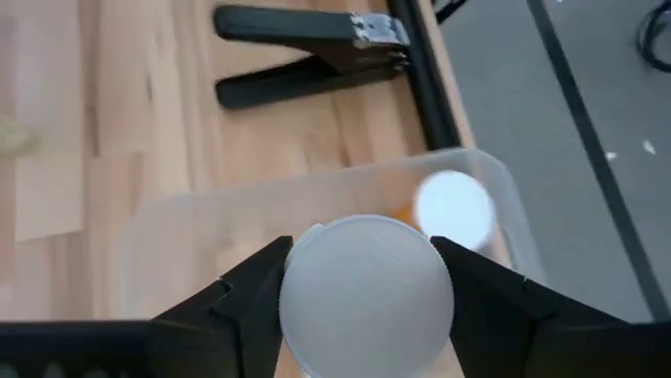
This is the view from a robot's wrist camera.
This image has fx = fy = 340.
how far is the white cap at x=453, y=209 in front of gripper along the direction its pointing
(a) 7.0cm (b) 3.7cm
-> (a)
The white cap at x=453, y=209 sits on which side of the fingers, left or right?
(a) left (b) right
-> (b)
